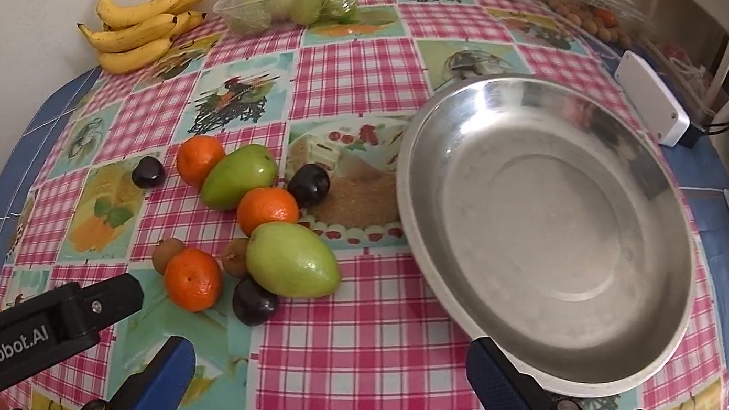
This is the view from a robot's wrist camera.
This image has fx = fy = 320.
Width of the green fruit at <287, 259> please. 2 inches
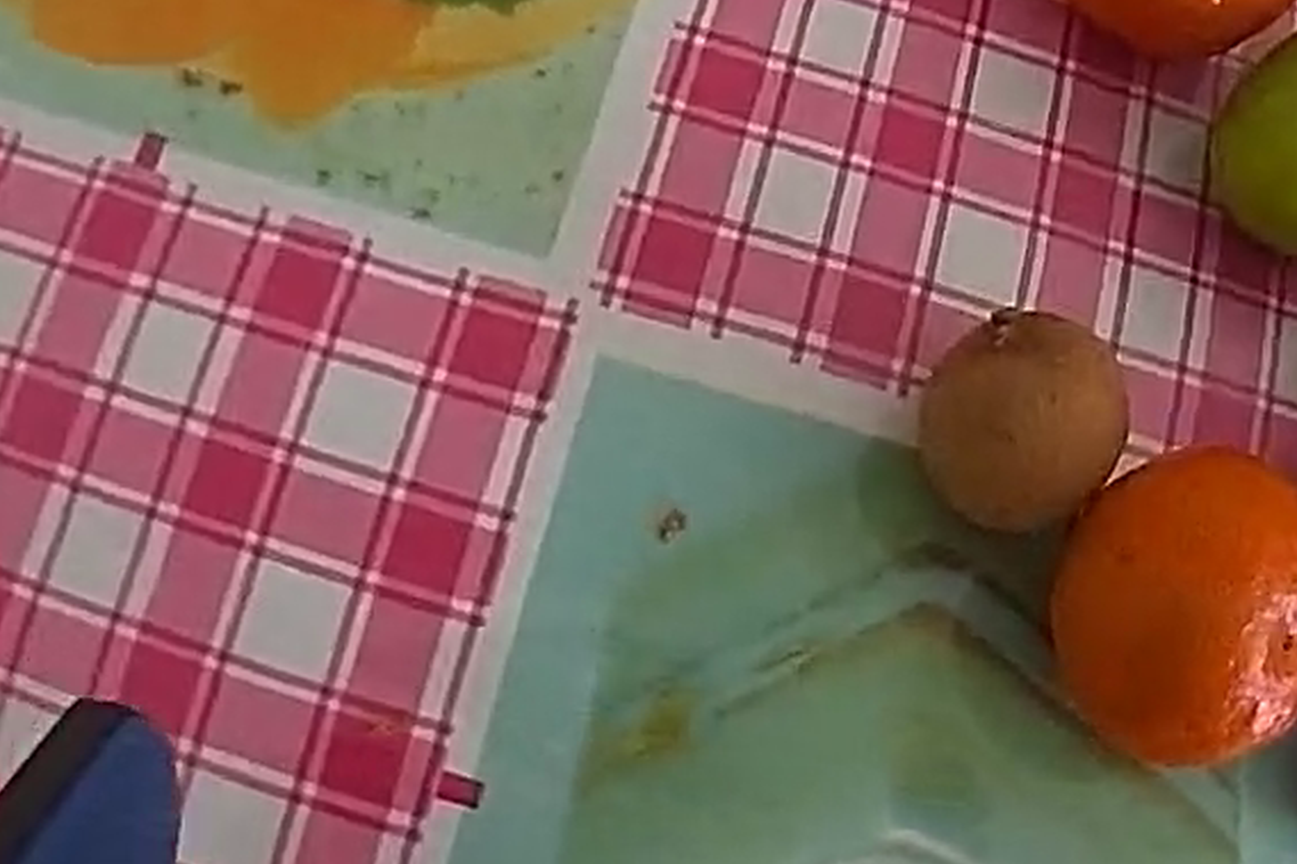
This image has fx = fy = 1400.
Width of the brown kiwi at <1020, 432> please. 1 inch
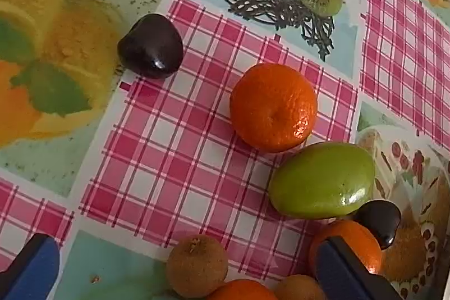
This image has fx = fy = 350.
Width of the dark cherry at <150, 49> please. 1 inch
